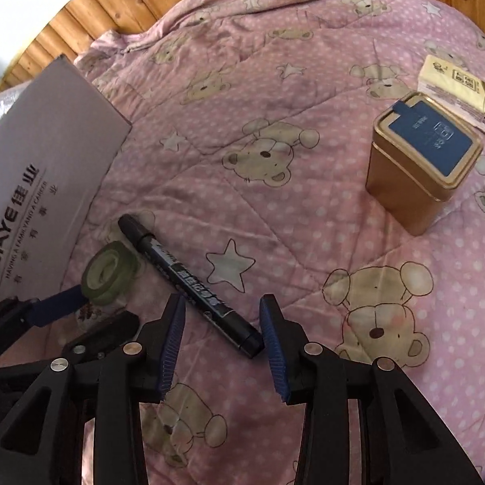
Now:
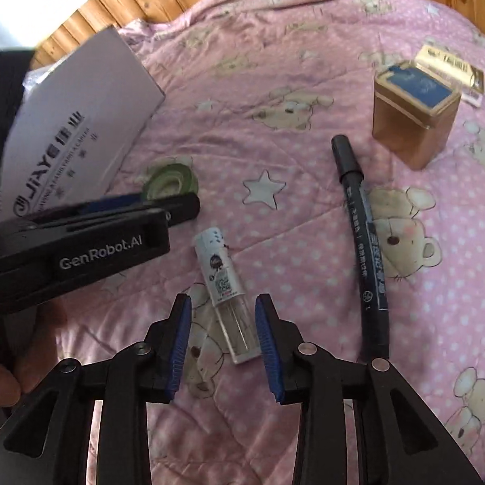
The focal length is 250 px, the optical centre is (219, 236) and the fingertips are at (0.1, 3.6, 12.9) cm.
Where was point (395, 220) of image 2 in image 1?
[383, 307]
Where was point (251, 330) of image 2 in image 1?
[218, 418]
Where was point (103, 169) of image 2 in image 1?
[67, 223]
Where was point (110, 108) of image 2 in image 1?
[68, 154]
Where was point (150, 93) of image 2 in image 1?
[114, 126]
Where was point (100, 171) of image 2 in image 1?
[62, 230]
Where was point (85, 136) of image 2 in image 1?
[43, 191]
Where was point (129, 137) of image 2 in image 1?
[92, 183]
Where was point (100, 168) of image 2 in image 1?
[62, 226]
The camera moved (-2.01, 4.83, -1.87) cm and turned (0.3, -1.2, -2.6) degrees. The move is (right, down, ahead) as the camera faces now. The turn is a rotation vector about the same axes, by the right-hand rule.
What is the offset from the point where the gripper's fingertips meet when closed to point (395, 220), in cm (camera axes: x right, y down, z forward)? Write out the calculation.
In image 1: (383, 307)
Lens distortion: too large to triangulate
Estimated depth ≈ 11.5 cm
Right of the camera ≈ 9.9 cm
Down from the camera ≈ -0.9 cm
From the fingertips = (right, down, depth) − fingertips = (9.9, -0.9, 11.5) − (0.1, 3.6, 12.9) = (9.8, -4.5, -1.4) cm
If I closed now, would that point be between the fingertips? no
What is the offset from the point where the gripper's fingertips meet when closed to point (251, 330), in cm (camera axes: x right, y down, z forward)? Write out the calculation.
In image 1: (218, 418)
Lens distortion: too large to triangulate
Estimated depth ≈ 12.6 cm
Right of the camera ≈ 1.7 cm
Down from the camera ≈ 5.0 cm
From the fingertips = (right, down, depth) − fingertips = (1.7, 5.0, 12.6) − (0.1, 3.6, 12.9) = (1.6, 1.4, -0.3) cm
If I closed now, would that point be between the fingertips? maybe
